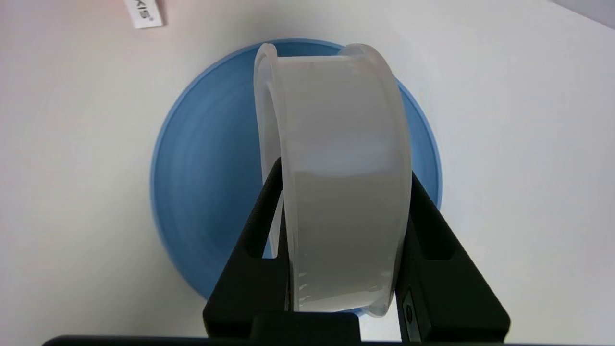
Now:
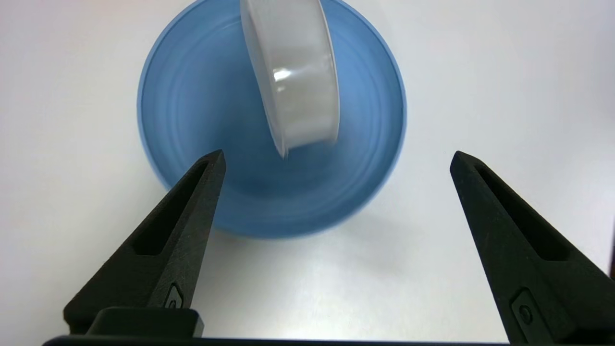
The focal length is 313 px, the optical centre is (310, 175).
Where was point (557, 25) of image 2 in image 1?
out of view
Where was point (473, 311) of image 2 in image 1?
out of view
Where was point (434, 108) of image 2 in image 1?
[472, 185]
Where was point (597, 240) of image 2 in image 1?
out of view
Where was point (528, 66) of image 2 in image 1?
[586, 142]
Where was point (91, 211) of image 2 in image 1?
[94, 271]
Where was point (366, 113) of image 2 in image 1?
hidden
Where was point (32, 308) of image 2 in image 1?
out of view
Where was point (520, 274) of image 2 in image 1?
on the gripper
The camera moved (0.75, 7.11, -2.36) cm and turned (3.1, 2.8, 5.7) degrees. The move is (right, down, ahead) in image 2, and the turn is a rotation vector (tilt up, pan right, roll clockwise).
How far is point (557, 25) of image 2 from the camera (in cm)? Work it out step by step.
Match in image 1: out of view, so can't triangulate
Estimated depth ≈ 31.5 cm
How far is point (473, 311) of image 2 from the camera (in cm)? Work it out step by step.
Match in image 1: out of view, so can't triangulate
Estimated depth ≈ 26.2 cm
